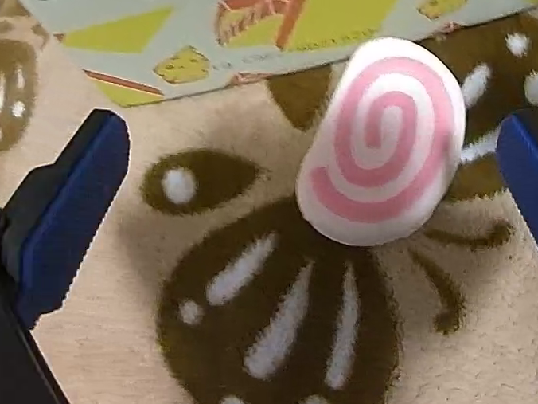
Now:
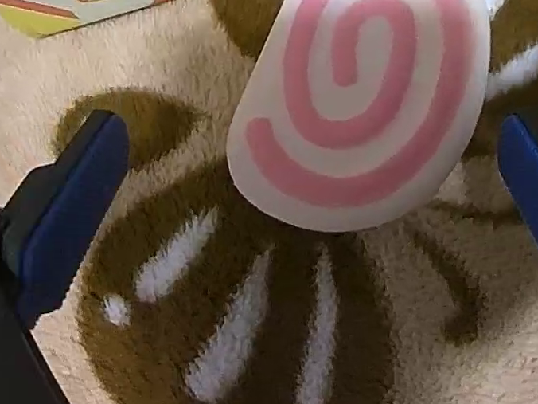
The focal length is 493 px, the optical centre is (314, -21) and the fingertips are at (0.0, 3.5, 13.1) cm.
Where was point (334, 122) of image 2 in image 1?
[366, 170]
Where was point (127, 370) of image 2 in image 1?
[196, 359]
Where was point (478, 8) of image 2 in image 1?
[458, 102]
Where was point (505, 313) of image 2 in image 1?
[480, 312]
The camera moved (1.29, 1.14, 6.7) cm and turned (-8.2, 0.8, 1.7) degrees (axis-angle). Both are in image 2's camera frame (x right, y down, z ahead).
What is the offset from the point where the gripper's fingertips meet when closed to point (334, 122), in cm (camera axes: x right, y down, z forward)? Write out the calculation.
Same point in image 1: (366, 170)
Lens distortion: too large to triangulate
Depth ≈ 10.3 cm
Right of the camera = (x − centre x) × depth ÷ focal length = (334 − 314) × 10.3 ÷ 493 = 0.4 cm
Down from the camera = (y − centre y) × depth ÷ focal length = (122 − (-21)) × 10.3 ÷ 493 = 3.0 cm
Offset = (right, down, depth) − fingertips = (0.4, 3.0, 10.3) − (0.0, 3.5, 13.1) = (0.4, -0.5, -2.8) cm
Would closing now pinch that exact spot? maybe
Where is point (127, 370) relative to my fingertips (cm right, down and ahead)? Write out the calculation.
Same point in image 1: (196, 359)
Lens distortion: large, but it mostly cancels out here
Without the rotation = (196, 359) rotated by (8.2, -0.8, -1.7) degrees = (209, 261)
Disparity in y = 261 − 370 = -109 px
Pixels from centre = 261 − (-21) = 282 px
Depth = (focal length × move down − pixels from centre × move ahead) ÷ disparity = (493 × 1.14 − 282 × 6.7) ÷ (-109) = (562.02 − 1889.4) ÷ (-109) = -1327.38 ÷ (-109) = 12.2 cm
Right of the camera ≈ -6.5 cm
Down from the camera ≈ 13.7 cm
Offset = (right, down, depth) − fingertips = (-6.5, 13.7, 12.2) − (0.0, 3.5, 13.1) = (-6.5, 10.2, -0.9) cm
Would closing now pinch that exact spot? no
